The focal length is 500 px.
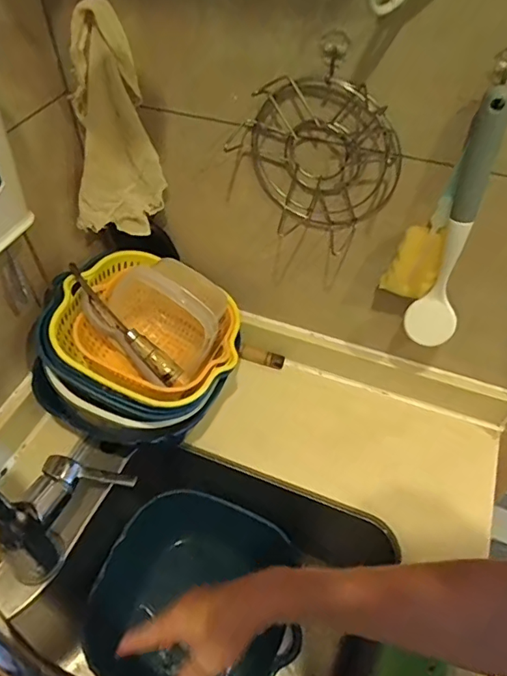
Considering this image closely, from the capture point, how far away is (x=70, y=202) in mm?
628

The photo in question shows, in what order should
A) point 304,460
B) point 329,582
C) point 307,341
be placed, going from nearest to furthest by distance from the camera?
point 329,582 < point 304,460 < point 307,341

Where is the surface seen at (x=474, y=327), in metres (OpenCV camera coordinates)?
(0.262, -0.012, 0.596)

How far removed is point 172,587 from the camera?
2.408ft

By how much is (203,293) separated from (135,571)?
0.423 meters

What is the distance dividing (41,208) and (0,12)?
199mm

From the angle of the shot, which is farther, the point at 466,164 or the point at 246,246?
the point at 246,246

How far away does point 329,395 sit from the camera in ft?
2.271

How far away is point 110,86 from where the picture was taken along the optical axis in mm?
502

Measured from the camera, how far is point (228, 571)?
0.728m

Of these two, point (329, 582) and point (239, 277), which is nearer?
point (329, 582)

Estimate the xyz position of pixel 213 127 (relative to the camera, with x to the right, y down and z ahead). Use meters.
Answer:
(-0.043, -0.222, 0.525)

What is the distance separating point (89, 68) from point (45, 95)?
7.5 cm

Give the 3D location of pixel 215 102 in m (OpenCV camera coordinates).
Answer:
(-0.039, -0.239, 0.505)

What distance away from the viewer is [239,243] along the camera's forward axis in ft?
2.149

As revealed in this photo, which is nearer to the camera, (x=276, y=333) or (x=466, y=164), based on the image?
(x=466, y=164)

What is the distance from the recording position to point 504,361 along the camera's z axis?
2.052 feet

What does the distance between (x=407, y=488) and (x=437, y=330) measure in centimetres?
21.0

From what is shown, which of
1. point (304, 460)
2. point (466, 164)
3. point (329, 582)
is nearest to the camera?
point (329, 582)

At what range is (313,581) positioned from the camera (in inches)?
16.50

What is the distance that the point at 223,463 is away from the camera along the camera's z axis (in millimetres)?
651

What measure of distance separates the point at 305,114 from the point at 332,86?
0.037m

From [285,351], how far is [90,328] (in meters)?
0.273
